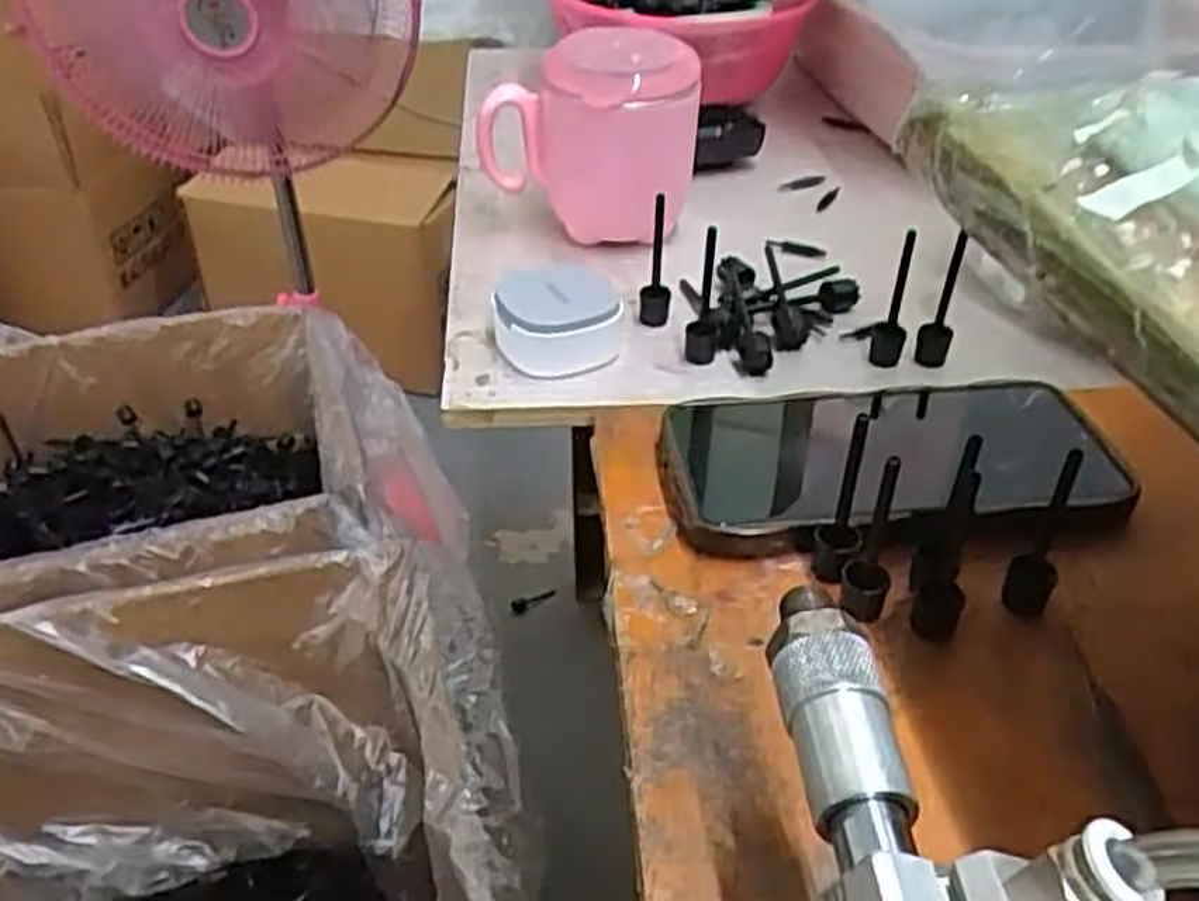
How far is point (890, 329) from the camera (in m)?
0.445
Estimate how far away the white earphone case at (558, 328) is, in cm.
46.4
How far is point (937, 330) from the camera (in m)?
0.442
